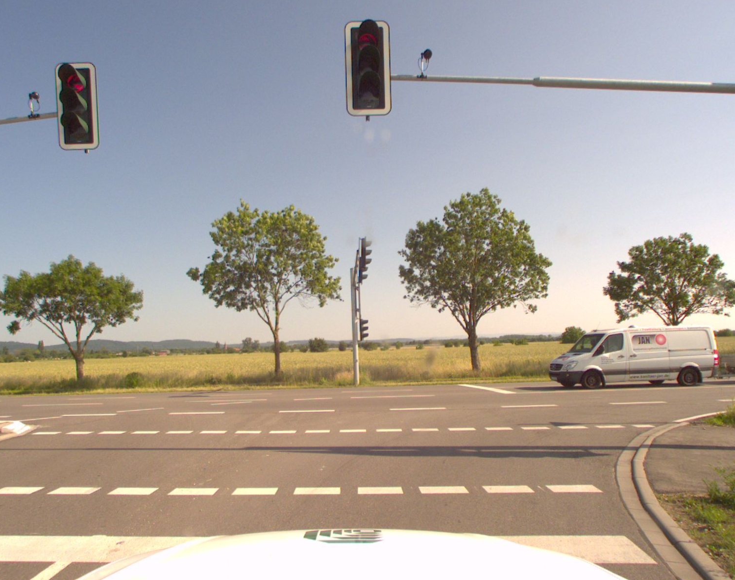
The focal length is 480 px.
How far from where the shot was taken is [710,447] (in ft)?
23.5

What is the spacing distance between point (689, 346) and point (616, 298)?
62.8ft

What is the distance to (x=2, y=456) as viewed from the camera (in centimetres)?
665

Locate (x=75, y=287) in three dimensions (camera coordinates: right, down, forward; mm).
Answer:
(-19334, -174, 30329)

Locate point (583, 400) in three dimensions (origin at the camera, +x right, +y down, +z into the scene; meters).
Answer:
(6.21, 3.20, 13.99)

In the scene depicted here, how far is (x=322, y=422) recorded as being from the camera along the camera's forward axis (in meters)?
10.3

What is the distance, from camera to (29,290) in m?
30.0

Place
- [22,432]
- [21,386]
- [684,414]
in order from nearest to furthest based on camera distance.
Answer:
[22,432] < [684,414] < [21,386]

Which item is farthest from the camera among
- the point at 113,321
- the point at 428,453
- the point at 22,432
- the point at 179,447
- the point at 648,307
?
the point at 648,307

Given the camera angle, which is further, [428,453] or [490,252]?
[490,252]

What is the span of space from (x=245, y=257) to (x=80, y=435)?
81.6 feet

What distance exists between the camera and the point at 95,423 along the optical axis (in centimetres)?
1052

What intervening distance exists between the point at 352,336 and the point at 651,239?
2552 cm

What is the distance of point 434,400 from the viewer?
14.8m

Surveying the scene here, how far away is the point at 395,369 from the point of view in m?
36.1

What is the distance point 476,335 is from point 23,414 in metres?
27.1

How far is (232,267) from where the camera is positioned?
3333 cm

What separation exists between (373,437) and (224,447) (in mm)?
2552

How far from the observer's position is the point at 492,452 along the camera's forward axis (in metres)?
6.83

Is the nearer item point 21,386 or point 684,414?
point 684,414

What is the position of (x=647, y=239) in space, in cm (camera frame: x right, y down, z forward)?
(2043, -347, 3724)

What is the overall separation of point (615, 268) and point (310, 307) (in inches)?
880

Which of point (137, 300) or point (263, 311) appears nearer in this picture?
point (263, 311)
